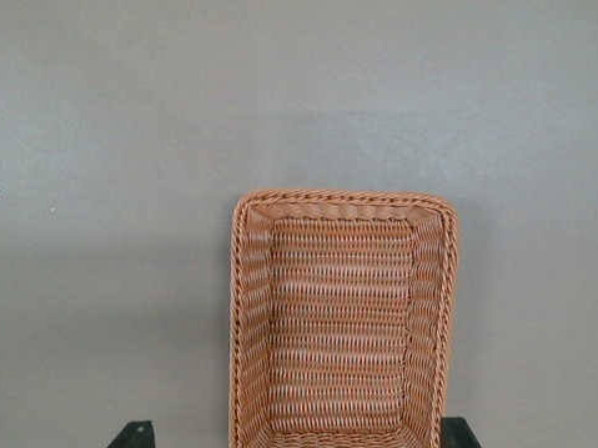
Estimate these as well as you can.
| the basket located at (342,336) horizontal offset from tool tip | right by 3.0 cm |
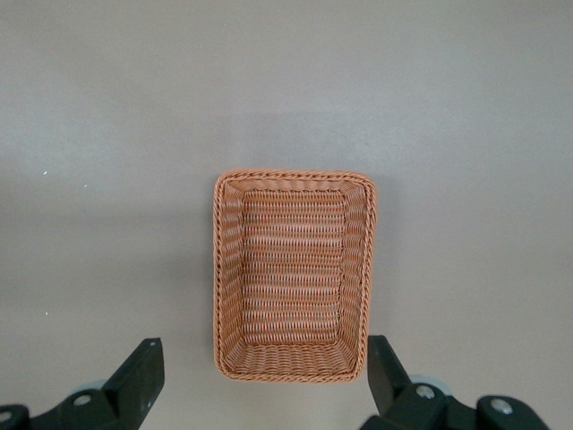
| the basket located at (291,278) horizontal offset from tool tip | right by 1.9 cm |
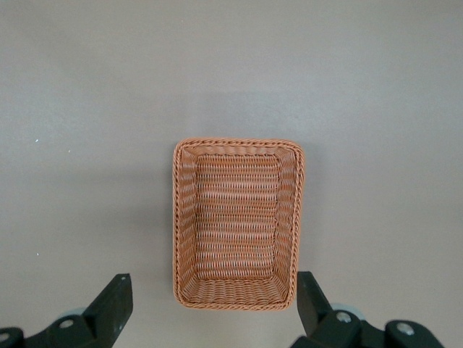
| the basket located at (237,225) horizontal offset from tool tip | right by 2.4 cm |
